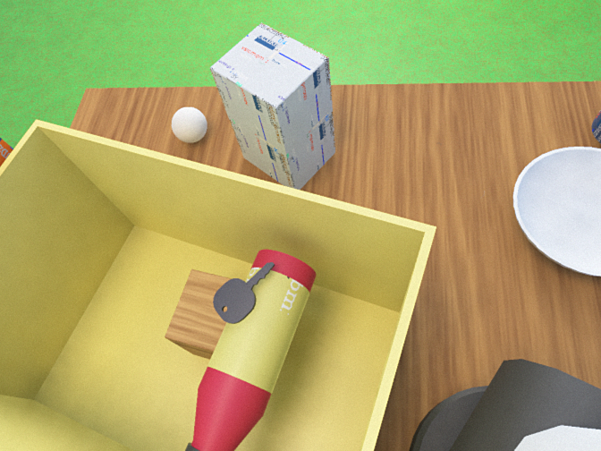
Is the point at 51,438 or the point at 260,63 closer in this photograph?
the point at 51,438

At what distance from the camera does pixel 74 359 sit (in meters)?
0.42

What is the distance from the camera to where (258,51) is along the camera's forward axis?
386 mm

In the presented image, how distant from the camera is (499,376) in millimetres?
283

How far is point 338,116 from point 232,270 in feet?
0.71

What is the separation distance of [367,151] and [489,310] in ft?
0.67

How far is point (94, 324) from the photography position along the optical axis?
0.43 meters

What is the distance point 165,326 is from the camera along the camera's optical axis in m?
0.42

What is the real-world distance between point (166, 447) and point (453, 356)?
256mm

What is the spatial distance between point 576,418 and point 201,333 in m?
0.24

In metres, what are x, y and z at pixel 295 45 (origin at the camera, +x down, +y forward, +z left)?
(-0.156, 0.384, 0.005)

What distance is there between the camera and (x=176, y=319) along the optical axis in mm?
349

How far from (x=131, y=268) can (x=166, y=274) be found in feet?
0.13

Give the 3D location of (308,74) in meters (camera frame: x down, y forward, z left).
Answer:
(-0.124, 0.367, -0.006)

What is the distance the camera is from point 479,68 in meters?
1.36

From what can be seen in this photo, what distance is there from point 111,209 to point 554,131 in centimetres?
46.2

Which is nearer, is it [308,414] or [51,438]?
[51,438]

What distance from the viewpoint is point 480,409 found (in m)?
0.27

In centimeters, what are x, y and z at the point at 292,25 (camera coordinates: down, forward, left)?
(-69.2, 154.0, 2.8)

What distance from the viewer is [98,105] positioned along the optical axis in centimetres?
56.9
